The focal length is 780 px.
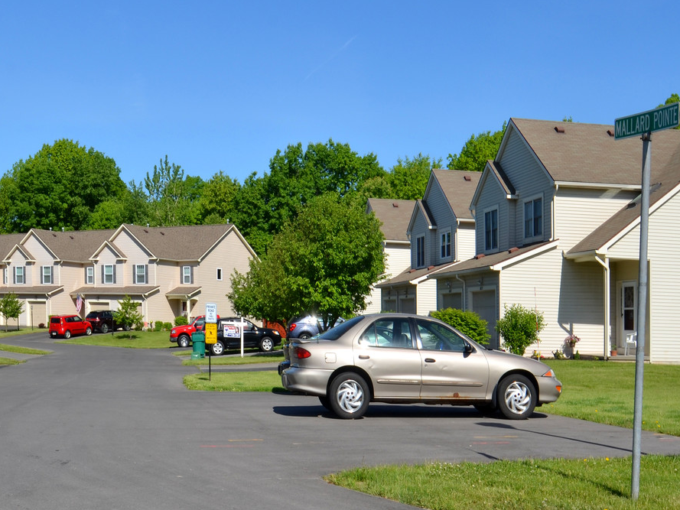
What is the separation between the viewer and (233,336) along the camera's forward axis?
126 ft

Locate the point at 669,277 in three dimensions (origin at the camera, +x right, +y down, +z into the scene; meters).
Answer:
(11.11, 0.77, 26.86)

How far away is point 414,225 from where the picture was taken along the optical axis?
42.9 metres

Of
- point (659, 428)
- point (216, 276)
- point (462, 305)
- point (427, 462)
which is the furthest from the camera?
point (216, 276)

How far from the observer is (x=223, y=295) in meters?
63.3

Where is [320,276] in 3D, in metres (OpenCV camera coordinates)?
(-0.88, 0.95, 34.59)

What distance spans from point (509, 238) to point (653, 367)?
370 inches

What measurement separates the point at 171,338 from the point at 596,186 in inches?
1051

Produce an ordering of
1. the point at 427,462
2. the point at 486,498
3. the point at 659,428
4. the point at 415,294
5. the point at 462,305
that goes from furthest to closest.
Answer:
the point at 415,294 > the point at 462,305 > the point at 659,428 > the point at 427,462 > the point at 486,498

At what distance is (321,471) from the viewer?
8.61m

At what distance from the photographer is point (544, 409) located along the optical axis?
48.7 feet

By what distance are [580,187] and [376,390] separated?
61.3 ft

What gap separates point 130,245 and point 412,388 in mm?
52429

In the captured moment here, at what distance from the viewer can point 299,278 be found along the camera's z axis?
3484cm

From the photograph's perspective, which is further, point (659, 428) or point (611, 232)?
point (611, 232)

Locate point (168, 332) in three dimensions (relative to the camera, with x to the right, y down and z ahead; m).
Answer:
(-12.33, 5.61, 55.98)

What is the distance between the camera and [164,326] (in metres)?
59.4

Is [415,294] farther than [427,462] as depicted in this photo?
Yes

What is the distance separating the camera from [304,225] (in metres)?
37.7

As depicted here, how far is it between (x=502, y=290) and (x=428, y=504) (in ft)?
72.2

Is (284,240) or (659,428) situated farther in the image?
(284,240)

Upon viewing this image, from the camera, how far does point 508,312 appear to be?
91.5 ft

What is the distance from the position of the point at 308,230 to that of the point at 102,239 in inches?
1485
